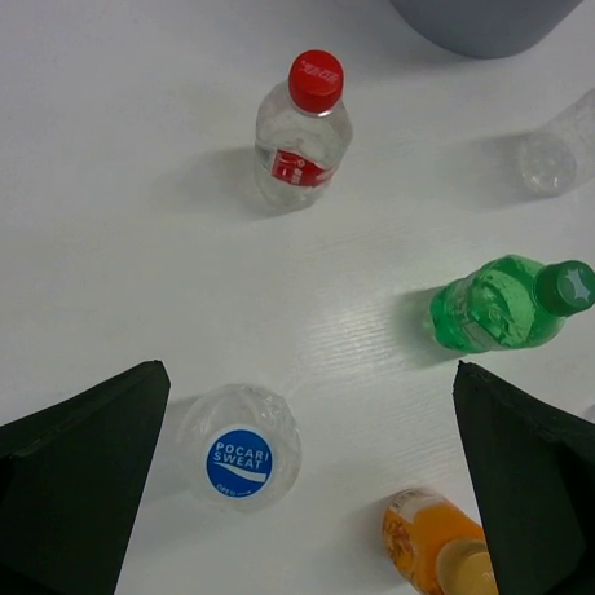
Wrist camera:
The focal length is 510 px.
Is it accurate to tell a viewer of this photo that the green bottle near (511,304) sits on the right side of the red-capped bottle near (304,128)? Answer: yes
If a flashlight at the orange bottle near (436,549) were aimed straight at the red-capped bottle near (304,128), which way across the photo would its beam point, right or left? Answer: left
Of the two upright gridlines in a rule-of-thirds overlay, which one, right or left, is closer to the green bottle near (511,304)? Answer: right
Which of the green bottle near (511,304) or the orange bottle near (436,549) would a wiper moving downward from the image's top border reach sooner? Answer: the green bottle
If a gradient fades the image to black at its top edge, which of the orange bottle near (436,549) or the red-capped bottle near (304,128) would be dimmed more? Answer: the red-capped bottle
